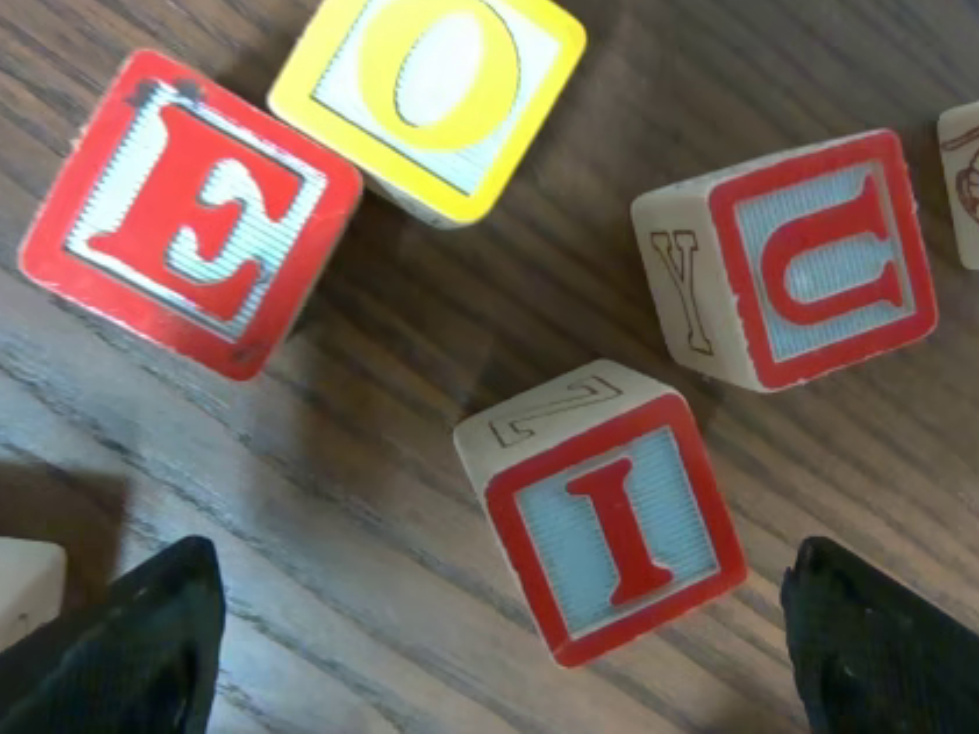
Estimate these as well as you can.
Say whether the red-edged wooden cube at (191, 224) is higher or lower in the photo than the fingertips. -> higher
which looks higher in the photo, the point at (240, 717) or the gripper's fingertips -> the gripper's fingertips
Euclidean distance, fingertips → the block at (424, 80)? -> around 63 mm
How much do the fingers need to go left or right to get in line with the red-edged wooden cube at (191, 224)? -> left 35 mm
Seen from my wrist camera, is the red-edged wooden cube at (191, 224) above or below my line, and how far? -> up 43 mm
